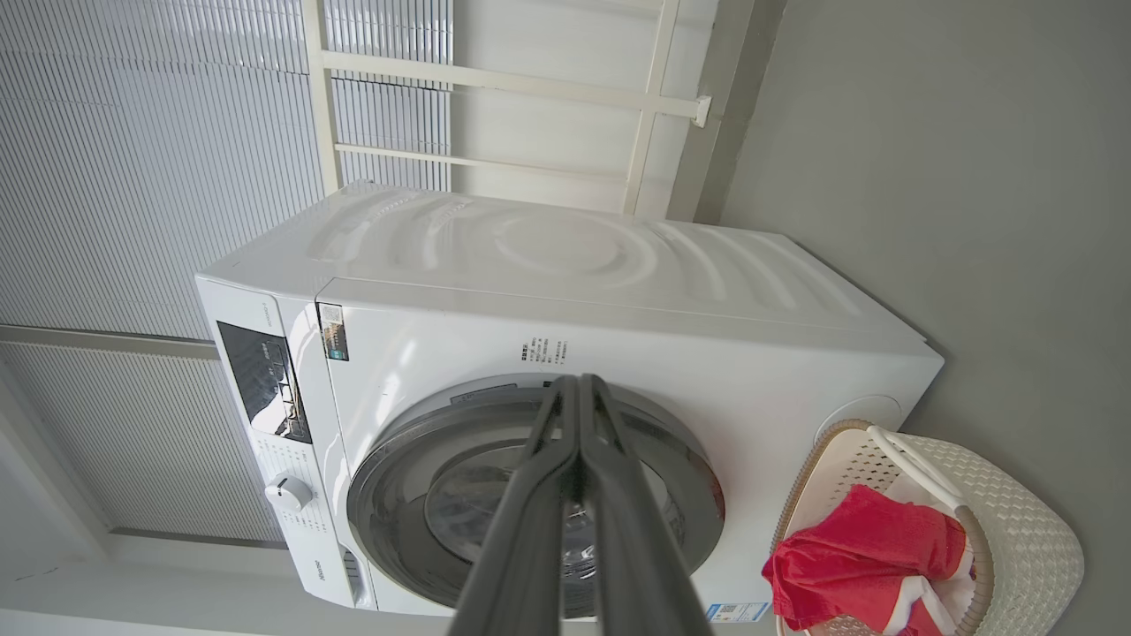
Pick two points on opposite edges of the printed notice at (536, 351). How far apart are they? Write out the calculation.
Physical size ≈ 5.3 cm
Opposite edges: (520, 351), (567, 351)
Apparent size = 567 - 520 = 47 px
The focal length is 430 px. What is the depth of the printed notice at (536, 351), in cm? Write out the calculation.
Distance = focal length × physical size / apparent size = 430 × 5.3 / 47 = 48.5 cm
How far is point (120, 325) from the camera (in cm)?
170.1
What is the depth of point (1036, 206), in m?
0.434
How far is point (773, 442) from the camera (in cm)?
56.9
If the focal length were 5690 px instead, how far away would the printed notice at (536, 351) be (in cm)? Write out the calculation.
Distance = focal length × physical size / apparent size = 5690 × 5.3 / 47 = 641.6 cm
